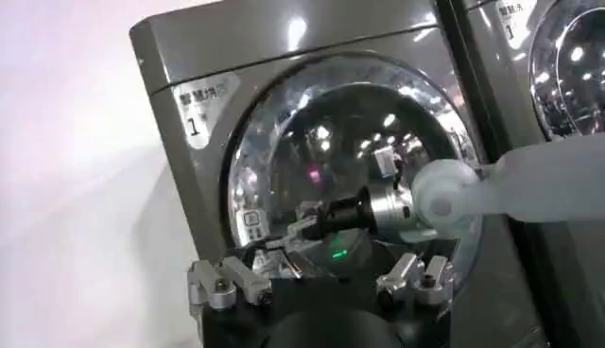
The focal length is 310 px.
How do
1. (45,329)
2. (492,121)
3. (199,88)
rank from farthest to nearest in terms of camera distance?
(45,329) > (492,121) > (199,88)

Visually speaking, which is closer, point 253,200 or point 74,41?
point 253,200

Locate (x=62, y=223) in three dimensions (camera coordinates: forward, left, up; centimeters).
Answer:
(121.1, 93.0, -19.3)

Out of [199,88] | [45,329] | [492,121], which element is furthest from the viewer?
[45,329]

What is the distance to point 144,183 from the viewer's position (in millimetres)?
1305

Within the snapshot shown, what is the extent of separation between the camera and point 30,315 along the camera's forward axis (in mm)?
1142

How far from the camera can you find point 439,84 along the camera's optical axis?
71.3 cm

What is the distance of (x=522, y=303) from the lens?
0.745 meters

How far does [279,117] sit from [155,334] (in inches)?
44.72

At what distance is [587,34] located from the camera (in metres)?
0.821

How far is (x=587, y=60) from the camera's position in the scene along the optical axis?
82.9 cm

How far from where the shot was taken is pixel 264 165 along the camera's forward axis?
1.930 feet

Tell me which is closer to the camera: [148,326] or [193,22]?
[193,22]

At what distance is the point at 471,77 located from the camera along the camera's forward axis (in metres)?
0.787

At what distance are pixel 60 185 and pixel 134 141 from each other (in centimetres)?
32.3

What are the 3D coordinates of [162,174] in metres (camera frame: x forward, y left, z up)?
(1.326, 0.590, 0.000)

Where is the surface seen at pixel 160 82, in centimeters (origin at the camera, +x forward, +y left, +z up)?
(56.3, 25.5, 16.6)

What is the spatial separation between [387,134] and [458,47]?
0.334 meters

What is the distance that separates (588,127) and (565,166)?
71.7 cm

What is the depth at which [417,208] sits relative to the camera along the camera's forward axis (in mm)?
411

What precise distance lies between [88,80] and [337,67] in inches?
46.69

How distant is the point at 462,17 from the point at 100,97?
4.429 feet

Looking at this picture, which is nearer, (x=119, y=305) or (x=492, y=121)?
(x=492, y=121)
